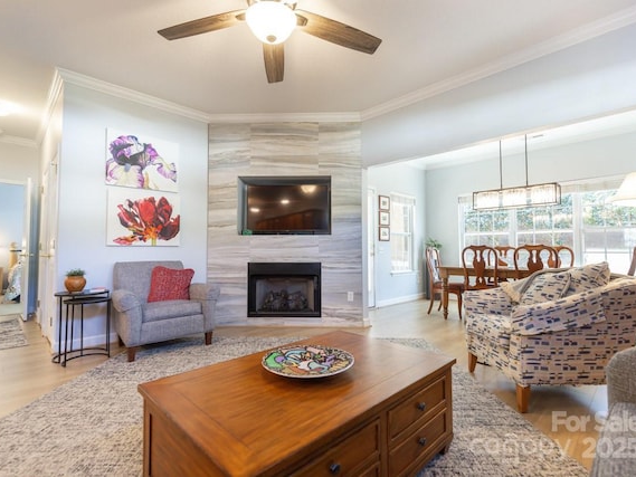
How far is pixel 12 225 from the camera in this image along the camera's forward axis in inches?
266

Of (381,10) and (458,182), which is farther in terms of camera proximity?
(458,182)

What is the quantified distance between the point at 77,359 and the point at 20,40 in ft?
8.98

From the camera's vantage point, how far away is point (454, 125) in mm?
3373

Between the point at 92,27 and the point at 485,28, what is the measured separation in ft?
10.0

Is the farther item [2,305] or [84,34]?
[2,305]

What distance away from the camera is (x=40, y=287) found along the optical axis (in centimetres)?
398

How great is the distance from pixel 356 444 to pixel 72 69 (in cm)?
390

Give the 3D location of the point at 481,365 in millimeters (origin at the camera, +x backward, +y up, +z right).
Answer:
(-2797, -1085, 1385)

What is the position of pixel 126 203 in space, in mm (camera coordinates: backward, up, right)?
(-3420, 372, -2055)

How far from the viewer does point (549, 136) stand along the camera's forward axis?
4952 millimetres

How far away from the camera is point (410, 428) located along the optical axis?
4.48 ft

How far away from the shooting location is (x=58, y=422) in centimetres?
179

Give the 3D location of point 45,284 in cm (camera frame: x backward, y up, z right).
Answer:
(-360, -52, -311)

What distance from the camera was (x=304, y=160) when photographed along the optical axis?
423 centimetres

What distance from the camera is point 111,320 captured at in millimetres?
3319

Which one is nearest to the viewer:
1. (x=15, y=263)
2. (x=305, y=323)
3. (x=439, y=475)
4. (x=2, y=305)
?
(x=439, y=475)

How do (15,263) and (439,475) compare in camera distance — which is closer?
(439,475)

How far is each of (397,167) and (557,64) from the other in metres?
3.37

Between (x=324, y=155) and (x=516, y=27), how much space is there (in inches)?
90.5

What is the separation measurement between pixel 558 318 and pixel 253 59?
3096mm

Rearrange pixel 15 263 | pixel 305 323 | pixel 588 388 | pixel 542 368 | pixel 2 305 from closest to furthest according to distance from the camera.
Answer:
pixel 542 368 → pixel 588 388 → pixel 305 323 → pixel 2 305 → pixel 15 263

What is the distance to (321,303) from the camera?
4.16 metres
